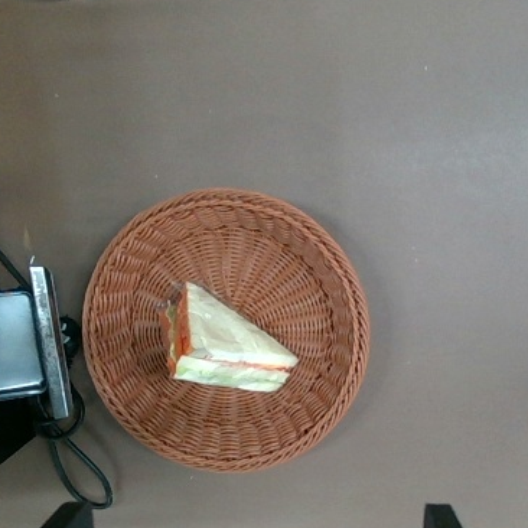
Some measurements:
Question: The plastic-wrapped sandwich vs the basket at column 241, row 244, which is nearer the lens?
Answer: plastic-wrapped sandwich

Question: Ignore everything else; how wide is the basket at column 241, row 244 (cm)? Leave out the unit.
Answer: 28.9

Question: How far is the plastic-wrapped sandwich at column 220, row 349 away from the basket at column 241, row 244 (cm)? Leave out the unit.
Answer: 13.6

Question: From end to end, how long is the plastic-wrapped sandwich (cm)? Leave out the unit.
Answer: 13.4

